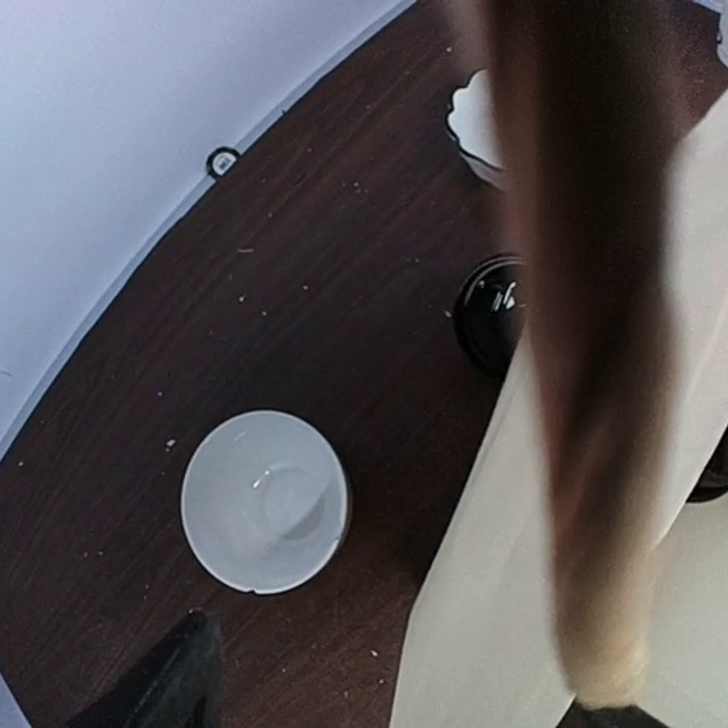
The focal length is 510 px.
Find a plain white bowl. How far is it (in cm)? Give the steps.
Location: (267, 499)
Edges: (265, 410), (265, 593)
Size in pixels = 593 - 410 = 183 px
Actual size ≈ 11.7 cm
Depth = focal length · actual size / size in pixels = 510 · 11.7 / 183 = 32.6 cm
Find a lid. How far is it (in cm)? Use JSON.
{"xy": [487, 311], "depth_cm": 34.9}
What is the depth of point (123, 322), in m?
0.471
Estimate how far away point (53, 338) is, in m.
0.488
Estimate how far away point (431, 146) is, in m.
0.425
